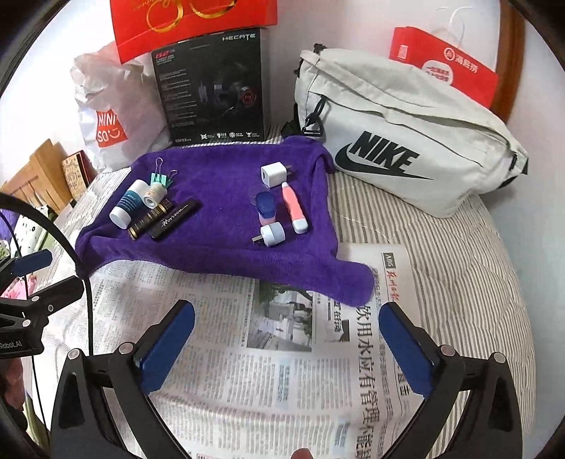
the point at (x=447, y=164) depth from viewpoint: 215 millimeters.
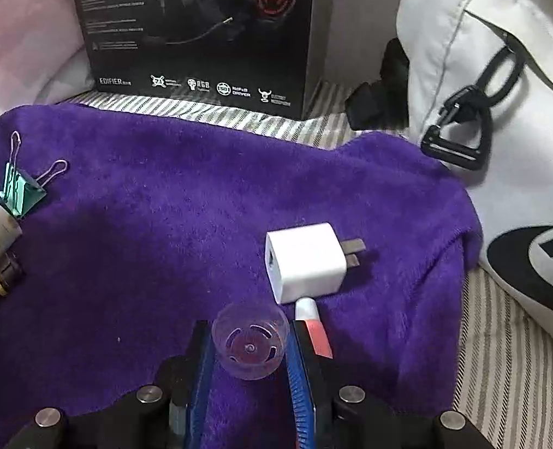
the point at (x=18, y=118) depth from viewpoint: 205 millimeters.
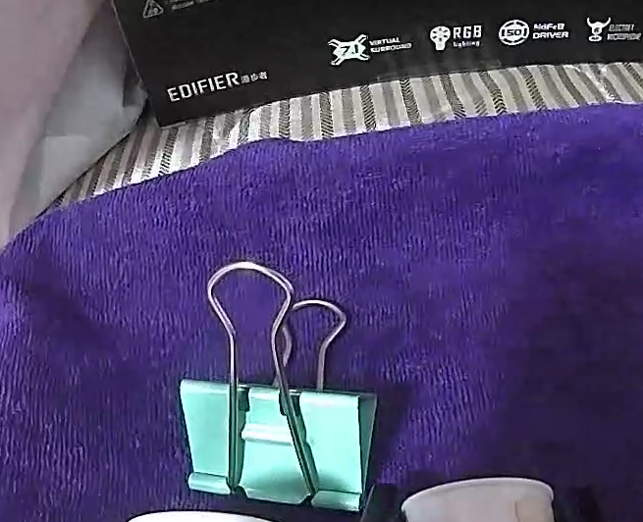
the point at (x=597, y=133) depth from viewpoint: 145 millimeters.
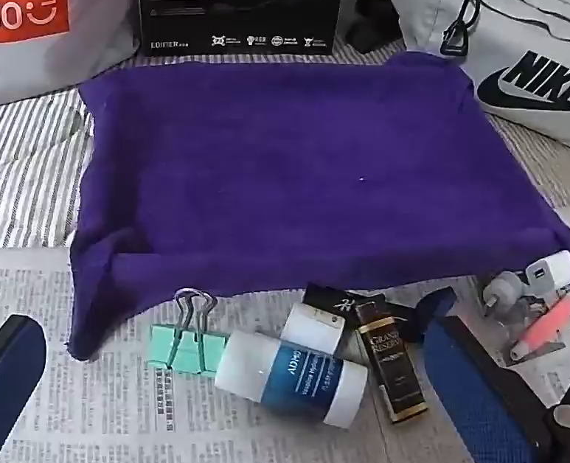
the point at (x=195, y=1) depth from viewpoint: 402 millimeters.
